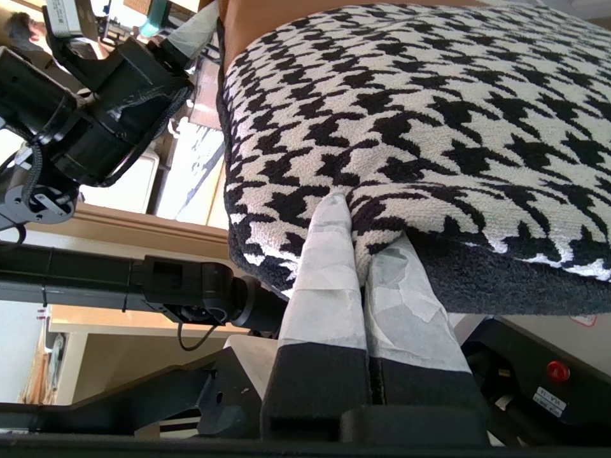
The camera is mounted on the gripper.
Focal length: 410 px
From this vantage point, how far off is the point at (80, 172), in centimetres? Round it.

39 cm

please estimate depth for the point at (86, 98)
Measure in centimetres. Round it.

38 cm

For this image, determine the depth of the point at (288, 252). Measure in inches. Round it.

5 in

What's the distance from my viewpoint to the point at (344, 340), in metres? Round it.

0.08 m

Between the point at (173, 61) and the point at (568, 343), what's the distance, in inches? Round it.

23 in

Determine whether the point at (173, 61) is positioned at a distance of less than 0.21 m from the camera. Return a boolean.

false

